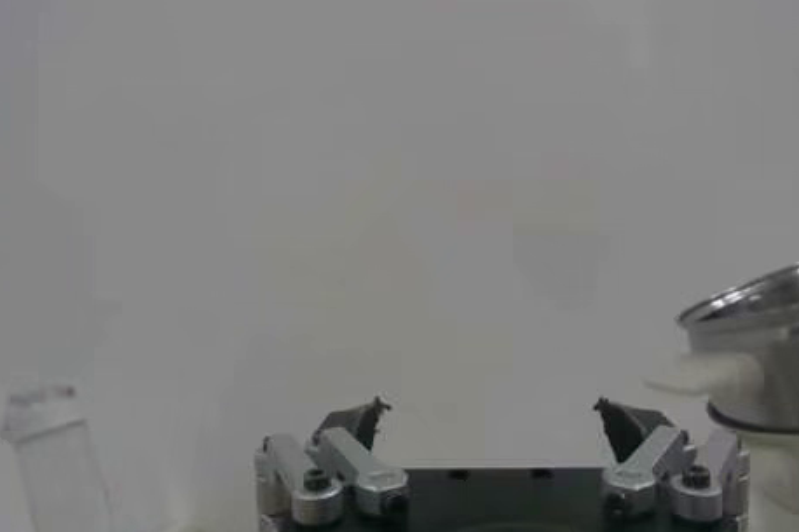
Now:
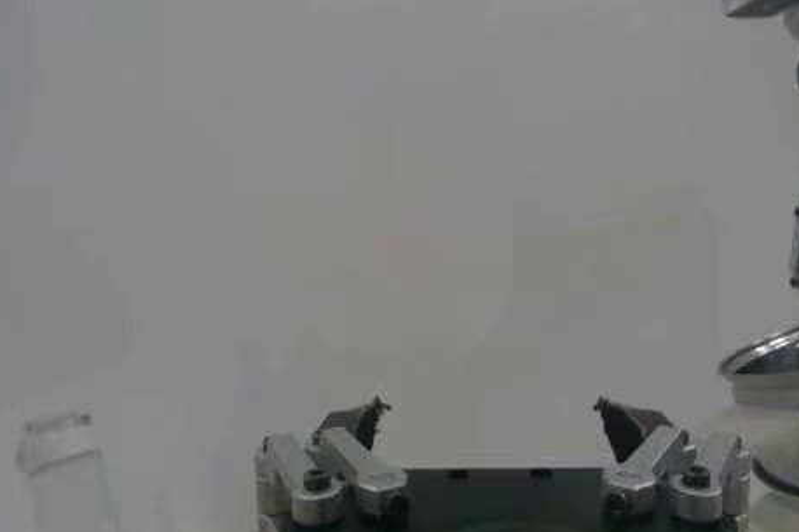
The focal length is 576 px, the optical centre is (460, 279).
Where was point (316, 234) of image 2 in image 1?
[292, 203]
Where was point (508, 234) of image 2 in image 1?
[481, 200]
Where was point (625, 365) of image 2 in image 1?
[595, 324]
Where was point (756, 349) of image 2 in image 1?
[712, 303]
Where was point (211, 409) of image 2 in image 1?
[195, 377]
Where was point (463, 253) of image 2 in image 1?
[437, 219]
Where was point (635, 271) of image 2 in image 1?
[604, 233]
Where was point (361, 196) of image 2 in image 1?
[336, 165]
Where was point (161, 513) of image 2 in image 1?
[149, 480]
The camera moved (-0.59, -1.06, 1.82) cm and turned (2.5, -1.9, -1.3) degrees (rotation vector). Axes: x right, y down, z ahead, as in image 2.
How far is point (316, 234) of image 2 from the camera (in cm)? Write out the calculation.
Match in image 1: (292, 203)
Lens distortion: small
Corrected for the turn = (292, 203) rotated by (-2.5, 1.9, 1.3) degrees = (315, 225)
Shift in y = 225 - 234 = -9 px, too small to triangulate
Depth ~ 63.8 cm
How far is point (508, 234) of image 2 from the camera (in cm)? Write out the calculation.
Match in image 1: (481, 200)
Lens distortion: small
Corrected for the turn = (481, 200) rotated by (-2.5, 1.9, 1.3) degrees = (502, 226)
Shift in y = 226 - 234 = -8 px, too small to triangulate
Depth ~ 62.9 cm
